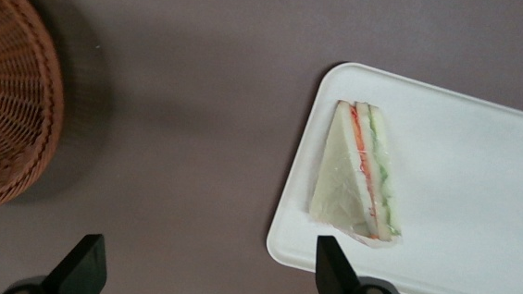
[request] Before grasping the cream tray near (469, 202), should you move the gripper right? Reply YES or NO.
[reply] YES
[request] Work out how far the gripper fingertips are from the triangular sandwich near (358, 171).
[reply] My estimate: 0.232 m.
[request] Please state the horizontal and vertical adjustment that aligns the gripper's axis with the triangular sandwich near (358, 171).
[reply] Shift 0.131 m to the right and 0.027 m down.
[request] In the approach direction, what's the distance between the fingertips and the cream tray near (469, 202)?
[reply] I'd say 0.260 m.
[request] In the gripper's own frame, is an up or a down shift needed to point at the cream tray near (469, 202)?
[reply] In the tool frame, the vertical direction toward the cream tray near (469, 202) is down.
